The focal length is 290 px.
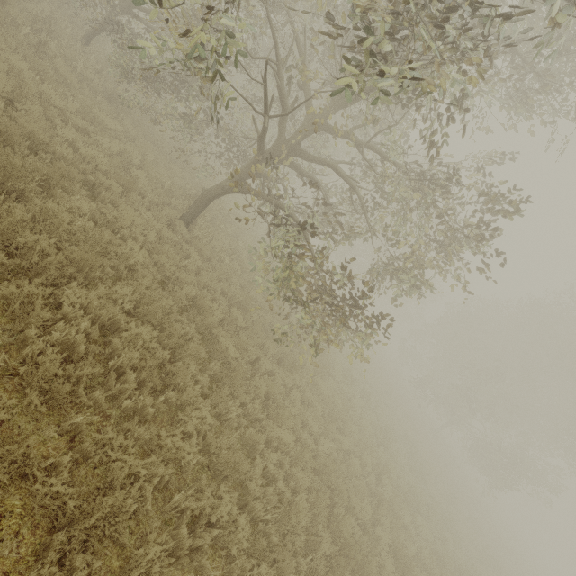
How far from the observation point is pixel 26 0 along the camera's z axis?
368 inches

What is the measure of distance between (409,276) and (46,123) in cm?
993

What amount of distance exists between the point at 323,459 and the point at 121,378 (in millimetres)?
5482

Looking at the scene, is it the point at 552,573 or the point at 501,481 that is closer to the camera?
the point at 501,481

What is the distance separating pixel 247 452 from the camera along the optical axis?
19.9 feet

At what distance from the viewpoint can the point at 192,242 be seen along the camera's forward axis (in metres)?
8.88

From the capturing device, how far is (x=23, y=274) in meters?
4.37

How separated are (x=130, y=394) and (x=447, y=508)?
58.3ft

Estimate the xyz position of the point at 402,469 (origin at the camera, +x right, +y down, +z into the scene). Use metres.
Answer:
(5.20, 8.23, 13.06)

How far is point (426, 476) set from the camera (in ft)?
53.7

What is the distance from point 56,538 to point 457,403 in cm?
2942

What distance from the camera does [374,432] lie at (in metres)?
12.9

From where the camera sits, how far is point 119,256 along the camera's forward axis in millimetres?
6168

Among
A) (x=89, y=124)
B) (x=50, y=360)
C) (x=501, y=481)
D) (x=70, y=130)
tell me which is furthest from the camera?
(x=501, y=481)

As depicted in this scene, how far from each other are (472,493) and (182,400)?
1225 inches

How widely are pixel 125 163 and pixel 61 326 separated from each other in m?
6.70

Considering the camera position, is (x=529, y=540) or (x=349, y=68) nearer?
(x=349, y=68)

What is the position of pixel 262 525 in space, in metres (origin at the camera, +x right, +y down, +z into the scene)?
(-0.44, 4.09, 4.96)

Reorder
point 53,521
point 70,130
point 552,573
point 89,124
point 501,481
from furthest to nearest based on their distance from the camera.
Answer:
point 552,573 → point 501,481 → point 89,124 → point 70,130 → point 53,521

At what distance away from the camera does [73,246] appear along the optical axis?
493 centimetres

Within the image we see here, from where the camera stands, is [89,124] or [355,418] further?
[355,418]

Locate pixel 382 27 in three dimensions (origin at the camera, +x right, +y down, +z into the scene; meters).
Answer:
(1.06, -2.95, 3.26)

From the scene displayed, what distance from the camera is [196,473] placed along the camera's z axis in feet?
15.7
